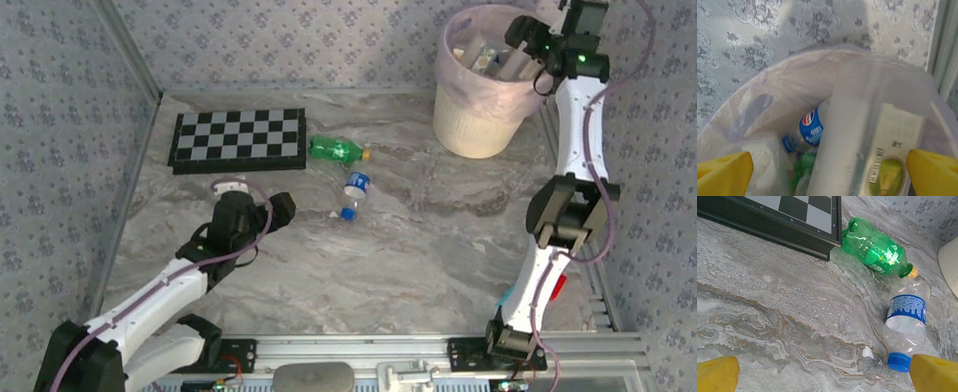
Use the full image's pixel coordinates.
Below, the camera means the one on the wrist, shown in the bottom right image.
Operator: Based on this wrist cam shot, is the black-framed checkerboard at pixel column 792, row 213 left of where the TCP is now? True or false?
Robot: True.
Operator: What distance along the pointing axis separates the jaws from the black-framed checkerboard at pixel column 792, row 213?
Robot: 19.0 centimeters more.
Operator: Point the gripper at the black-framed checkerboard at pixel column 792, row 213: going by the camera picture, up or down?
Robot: Up in the wrist-cam view.
